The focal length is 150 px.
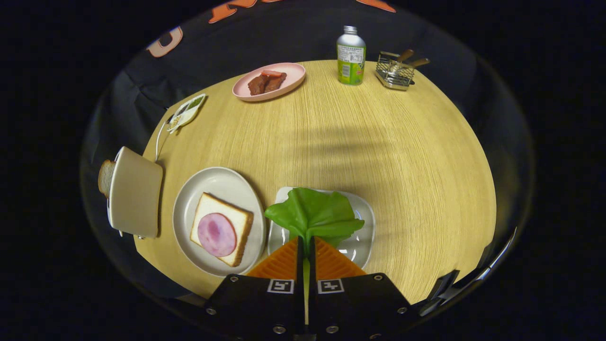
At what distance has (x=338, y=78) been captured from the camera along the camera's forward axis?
0.306 metres

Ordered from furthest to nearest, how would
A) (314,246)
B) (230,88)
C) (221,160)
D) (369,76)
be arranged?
(230,88)
(369,76)
(221,160)
(314,246)

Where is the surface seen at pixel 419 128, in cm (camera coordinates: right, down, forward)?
(22.1, -11.0, 23.3)

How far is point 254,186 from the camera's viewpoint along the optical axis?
24.0cm

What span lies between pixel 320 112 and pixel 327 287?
300 millimetres

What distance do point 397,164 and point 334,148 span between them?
10.6 cm

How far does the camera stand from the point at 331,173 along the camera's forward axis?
0.229 m

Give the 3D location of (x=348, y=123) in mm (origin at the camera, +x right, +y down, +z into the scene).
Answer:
(74, -109, 256)

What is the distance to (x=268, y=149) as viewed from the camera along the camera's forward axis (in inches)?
10.31

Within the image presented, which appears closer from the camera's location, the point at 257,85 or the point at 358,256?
the point at 358,256

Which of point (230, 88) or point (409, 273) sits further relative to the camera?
point (230, 88)

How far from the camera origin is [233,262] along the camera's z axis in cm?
17.5

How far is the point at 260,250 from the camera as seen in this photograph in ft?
0.573

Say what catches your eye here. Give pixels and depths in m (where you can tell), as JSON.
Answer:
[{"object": "round white plate", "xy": [189, 203], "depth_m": 0.232}, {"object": "cream toaster", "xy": [136, 192]}, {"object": "green bottle", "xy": [351, 57]}, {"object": "wire rack", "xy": [395, 71]}, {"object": "pink plate", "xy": [246, 87], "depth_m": 0.349}, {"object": "leafy greens", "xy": [315, 213], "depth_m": 0.150}]

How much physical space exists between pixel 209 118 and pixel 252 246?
0.377 meters

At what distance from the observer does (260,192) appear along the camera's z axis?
0.234 m

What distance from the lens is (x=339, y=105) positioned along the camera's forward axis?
276 millimetres

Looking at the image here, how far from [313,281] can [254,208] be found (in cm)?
16.5
